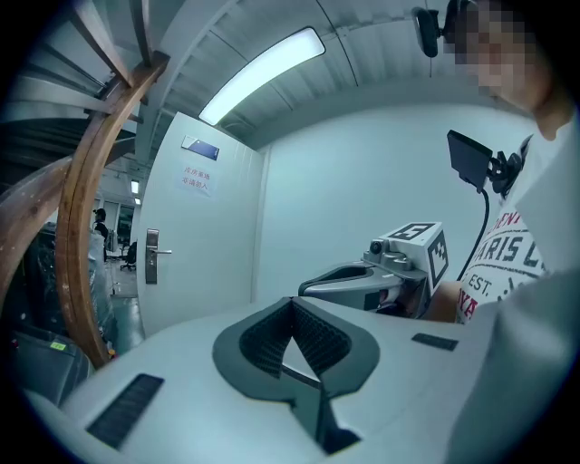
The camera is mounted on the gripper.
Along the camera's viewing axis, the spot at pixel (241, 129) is 142.6cm out.
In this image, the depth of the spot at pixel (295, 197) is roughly 105.5cm.
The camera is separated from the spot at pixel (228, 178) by 103.5cm.
